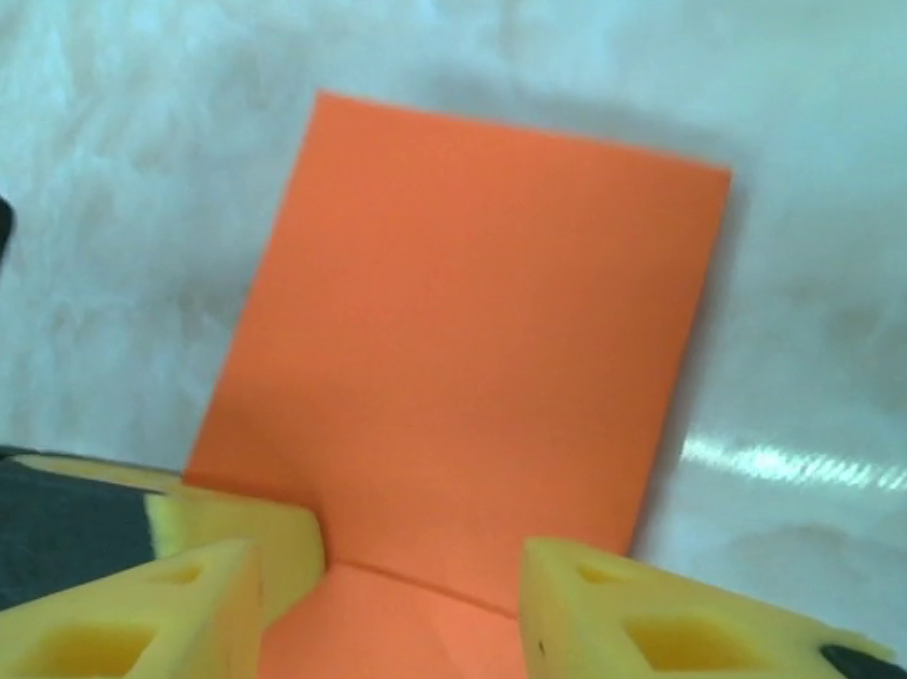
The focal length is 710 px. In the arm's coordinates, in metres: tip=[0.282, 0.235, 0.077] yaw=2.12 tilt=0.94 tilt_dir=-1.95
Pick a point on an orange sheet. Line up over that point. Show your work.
Orange sheet: pixel (449, 375)
Where the gripper would land: (593, 541)
Offset right in the picture ≈ -0.022 m
Offset up in the picture ≈ 0.033 m
Picture right, in the arm's axes = (cos(yaw), sin(yaw)) = (cos(2.12), sin(2.12)) = (-0.522, 0.853)
Picture up, in the arm's axes = (-sin(yaw), cos(yaw)) = (-0.853, -0.522)
Move = offset right × picture right + offset up × picture up = -0.022 × (-0.522, 0.853) + 0.033 × (-0.853, -0.522) = (-0.017, -0.036) m
Goal = tip + move = (0.282, 0.235) + (-0.017, -0.036) = (0.265, 0.199) m
Length of the move = √((-0.017)² + (-0.036)²) = 0.040 m
Lined up already (within 0.02 m)? 0.040 ≥ 0.02, so no
